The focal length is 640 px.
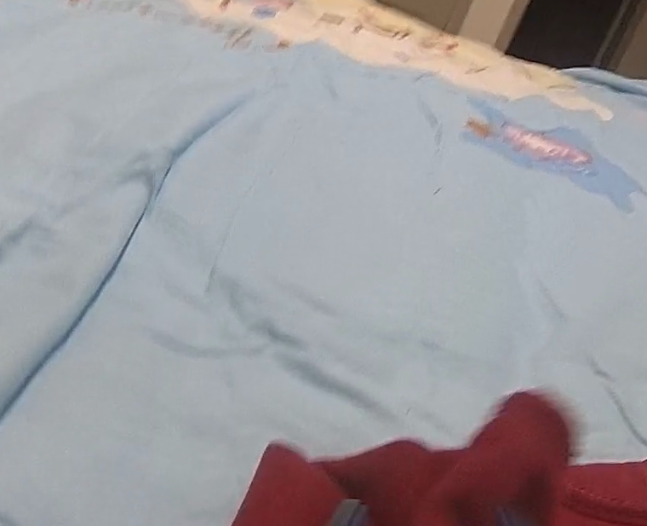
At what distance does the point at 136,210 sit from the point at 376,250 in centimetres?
14.3

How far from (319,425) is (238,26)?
75.0cm

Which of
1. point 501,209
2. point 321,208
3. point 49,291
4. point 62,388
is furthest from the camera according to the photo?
point 501,209

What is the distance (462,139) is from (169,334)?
476 millimetres

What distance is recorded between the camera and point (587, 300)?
0.41 metres

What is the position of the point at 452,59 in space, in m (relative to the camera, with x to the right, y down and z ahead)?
(0.224, -0.382, 1.127)

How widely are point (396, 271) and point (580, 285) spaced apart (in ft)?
0.50

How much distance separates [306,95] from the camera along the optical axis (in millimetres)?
633

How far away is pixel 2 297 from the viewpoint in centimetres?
23.9

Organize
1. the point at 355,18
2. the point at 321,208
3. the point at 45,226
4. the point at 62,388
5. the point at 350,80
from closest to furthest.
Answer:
the point at 62,388
the point at 45,226
the point at 321,208
the point at 350,80
the point at 355,18

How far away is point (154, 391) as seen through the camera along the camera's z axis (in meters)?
0.23

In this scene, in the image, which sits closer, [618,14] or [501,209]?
[501,209]

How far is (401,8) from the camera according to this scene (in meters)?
2.65

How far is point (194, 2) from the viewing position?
973 millimetres

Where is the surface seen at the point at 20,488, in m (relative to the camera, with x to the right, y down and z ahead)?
(-0.097, 0.064, 0.173)

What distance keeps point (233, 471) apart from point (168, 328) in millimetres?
81

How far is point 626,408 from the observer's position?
0.31 m

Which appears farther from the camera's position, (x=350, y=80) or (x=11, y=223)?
(x=350, y=80)

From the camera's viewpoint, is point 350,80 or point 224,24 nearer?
point 350,80

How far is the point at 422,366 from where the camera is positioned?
29.9 cm

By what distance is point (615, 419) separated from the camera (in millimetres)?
303

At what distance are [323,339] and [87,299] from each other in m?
0.11

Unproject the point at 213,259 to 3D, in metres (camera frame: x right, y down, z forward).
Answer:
(-0.056, -0.003, 0.324)
